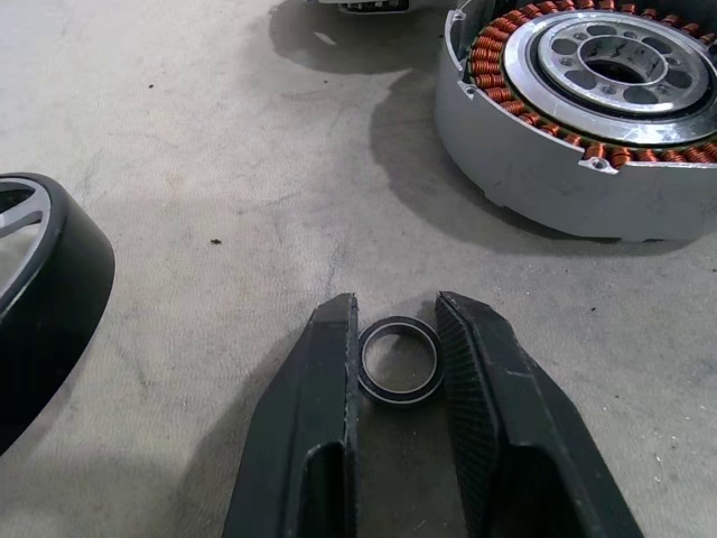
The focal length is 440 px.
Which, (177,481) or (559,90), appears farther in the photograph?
(559,90)

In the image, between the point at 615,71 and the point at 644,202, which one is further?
the point at 615,71

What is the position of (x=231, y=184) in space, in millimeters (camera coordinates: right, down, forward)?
(-36, -26, 125)

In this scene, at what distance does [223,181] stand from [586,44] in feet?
0.358

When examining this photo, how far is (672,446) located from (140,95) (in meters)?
0.176

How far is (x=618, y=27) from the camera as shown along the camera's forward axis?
0.125 m

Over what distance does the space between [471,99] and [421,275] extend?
4.4 centimetres

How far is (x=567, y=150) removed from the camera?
93 millimetres

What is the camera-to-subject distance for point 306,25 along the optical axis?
17.2 centimetres

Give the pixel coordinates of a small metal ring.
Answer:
(397, 360)

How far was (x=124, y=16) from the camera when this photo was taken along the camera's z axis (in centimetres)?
17.7

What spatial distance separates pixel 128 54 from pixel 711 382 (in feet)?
0.669

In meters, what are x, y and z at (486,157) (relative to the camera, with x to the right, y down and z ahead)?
(0.032, -0.029, 0.109)

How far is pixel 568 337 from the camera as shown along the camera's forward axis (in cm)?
9.7

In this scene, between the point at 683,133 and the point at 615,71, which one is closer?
the point at 683,133

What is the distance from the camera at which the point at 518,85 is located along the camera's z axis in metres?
0.113

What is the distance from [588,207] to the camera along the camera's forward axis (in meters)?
0.101

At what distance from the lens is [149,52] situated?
161 mm
